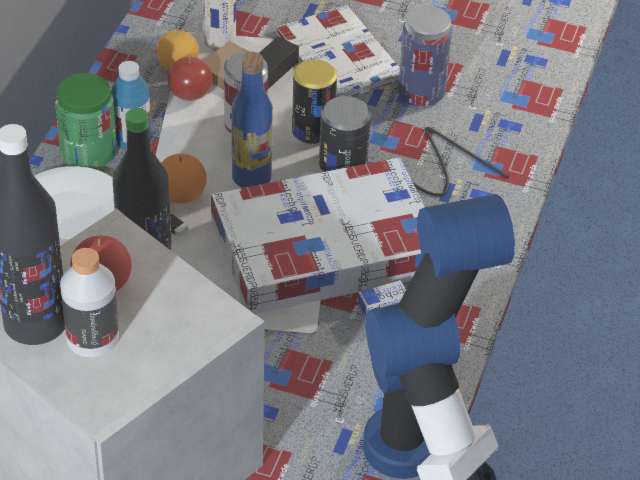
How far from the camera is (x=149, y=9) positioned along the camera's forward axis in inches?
117.29

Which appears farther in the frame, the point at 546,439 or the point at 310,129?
the point at 546,439

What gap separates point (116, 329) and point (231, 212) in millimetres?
522

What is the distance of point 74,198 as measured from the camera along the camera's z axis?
266.3 cm

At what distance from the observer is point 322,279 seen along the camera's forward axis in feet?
8.233

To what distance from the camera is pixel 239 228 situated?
8.388 ft

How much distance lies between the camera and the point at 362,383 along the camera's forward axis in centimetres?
244.0

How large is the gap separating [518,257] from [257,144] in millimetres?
415

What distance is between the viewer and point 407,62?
9.117 ft

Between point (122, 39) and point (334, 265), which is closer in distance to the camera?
point (334, 265)

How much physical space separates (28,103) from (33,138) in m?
0.086

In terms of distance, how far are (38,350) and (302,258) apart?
1.751 feet

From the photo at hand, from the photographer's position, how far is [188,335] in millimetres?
2116

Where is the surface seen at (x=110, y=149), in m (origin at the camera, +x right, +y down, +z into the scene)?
(-0.315, -0.136, 2.701)

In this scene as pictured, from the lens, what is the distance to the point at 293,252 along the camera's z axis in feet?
8.292

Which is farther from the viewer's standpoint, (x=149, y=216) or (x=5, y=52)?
(x=5, y=52)

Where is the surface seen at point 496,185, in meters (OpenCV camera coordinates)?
(0.267, -0.082, 2.715)
